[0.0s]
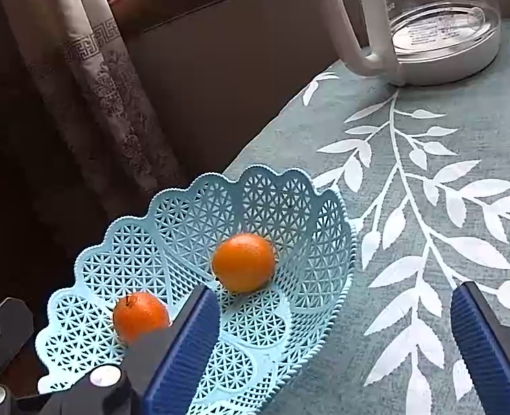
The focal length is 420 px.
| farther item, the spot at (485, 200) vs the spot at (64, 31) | The spot at (64, 31). |
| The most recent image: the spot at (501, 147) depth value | 11 inches. |
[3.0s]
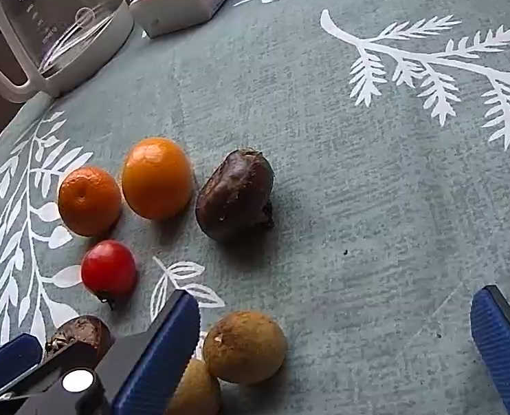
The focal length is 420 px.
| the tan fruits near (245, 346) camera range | 5 inches. |
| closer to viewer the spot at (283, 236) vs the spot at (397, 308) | The spot at (397, 308). |
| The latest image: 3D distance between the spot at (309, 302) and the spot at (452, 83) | 5 inches. |
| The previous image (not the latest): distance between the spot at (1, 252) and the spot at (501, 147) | 66 inches. |
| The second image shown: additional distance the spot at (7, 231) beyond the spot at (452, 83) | 6 inches. |
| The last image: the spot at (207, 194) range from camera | 7 inches. |
